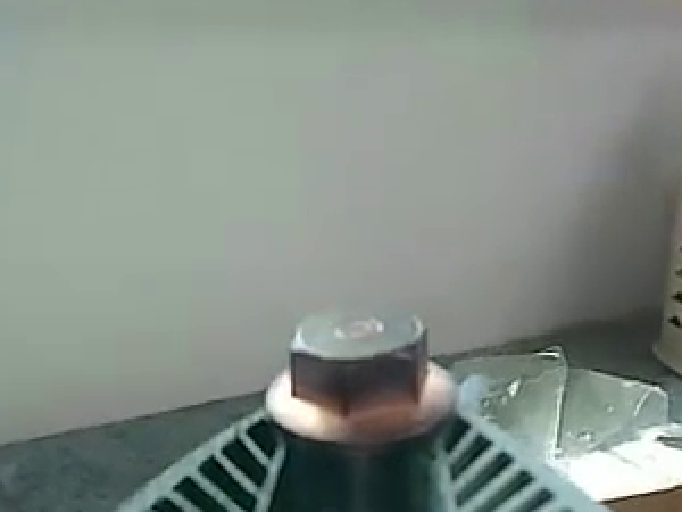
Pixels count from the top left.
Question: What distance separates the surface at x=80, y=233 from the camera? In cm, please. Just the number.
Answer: 49.9

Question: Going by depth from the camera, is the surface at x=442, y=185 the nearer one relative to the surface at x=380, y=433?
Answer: No.

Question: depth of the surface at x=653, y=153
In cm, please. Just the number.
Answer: 66.8

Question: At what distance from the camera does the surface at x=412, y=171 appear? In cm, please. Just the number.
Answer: 58.0

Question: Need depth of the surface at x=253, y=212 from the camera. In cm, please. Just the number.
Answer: 54.0

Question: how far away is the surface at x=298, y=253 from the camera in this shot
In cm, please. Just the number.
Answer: 56.3

